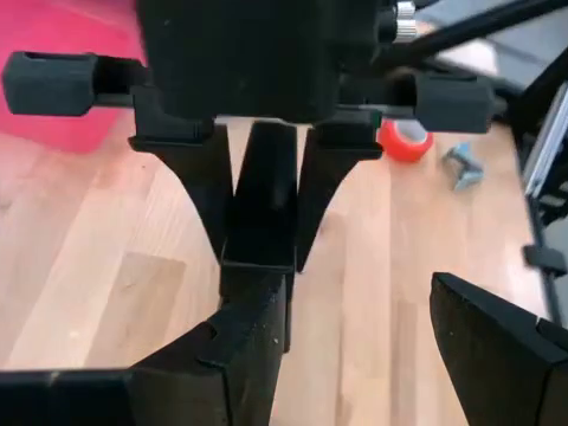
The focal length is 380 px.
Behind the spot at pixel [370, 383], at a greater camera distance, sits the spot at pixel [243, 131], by 8.6 centimetres.
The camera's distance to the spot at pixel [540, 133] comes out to 48.7 centimetres.
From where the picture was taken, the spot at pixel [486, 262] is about 39.2 centimetres away.
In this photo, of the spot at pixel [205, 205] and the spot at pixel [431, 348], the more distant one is the spot at pixel [431, 348].
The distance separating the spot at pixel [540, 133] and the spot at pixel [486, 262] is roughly 22.7 centimetres.
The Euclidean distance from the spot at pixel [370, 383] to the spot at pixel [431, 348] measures 6.8 centimetres.
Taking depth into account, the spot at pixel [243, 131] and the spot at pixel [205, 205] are 24.0 centimetres apart.
